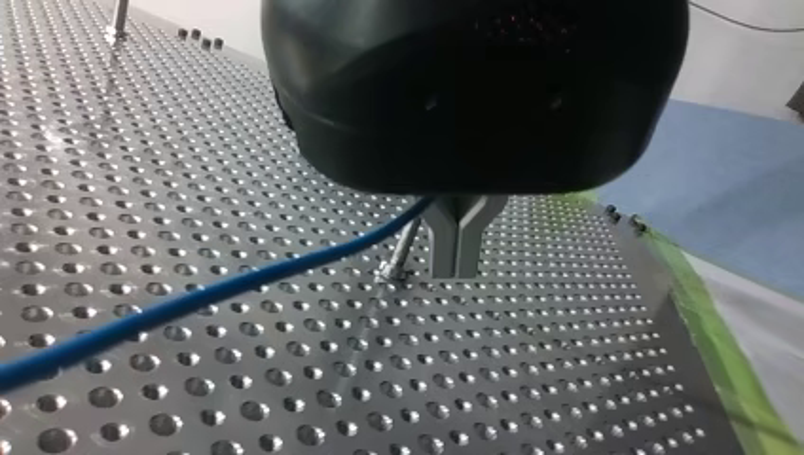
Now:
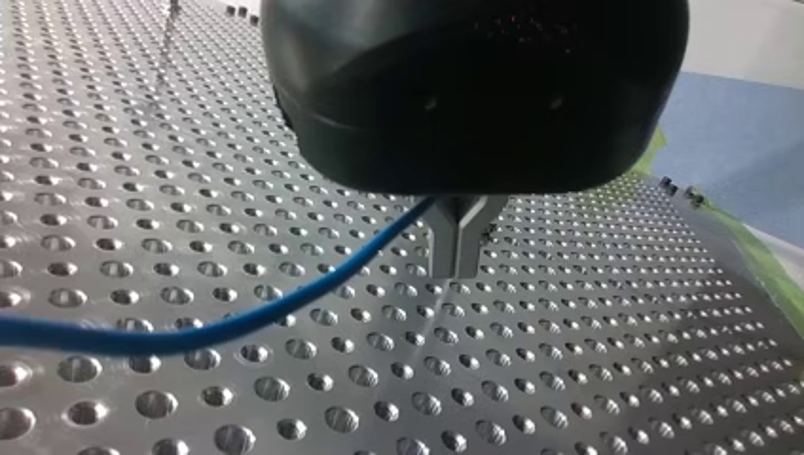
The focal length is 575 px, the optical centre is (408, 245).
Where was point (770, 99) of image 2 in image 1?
[725, 123]
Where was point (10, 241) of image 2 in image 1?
out of view
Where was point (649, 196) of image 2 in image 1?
[589, 226]
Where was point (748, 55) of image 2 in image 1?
[706, 79]
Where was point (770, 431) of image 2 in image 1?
out of view
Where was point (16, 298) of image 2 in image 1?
out of view
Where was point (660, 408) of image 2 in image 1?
out of view
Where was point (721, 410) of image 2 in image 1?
out of view
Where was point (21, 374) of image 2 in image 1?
out of view
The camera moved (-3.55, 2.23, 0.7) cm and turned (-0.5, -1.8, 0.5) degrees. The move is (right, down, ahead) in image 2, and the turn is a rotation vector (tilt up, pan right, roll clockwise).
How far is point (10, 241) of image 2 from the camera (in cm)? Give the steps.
In image 1: out of view, so can't triangulate
Depth: about 16.7 cm
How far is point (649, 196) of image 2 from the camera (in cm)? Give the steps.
In image 1: (589, 226)
Lens distortion: small
Without the rotation = (589, 226) rotated by (0.5, 1.8, -0.5) degrees = (609, 219)
Parallax in x = 609 - 649 = -40 px
Pixels from centre = 609 - 408 = 201 px
Depth = (focal length * move right - pixels from centre * move ahead) / parallax = (575 * (-3.55) - 201 * 0.7) / (-40) = (-2041.25 - 140.7) / (-40) = -2181.95 / (-40) = 54.5 cm
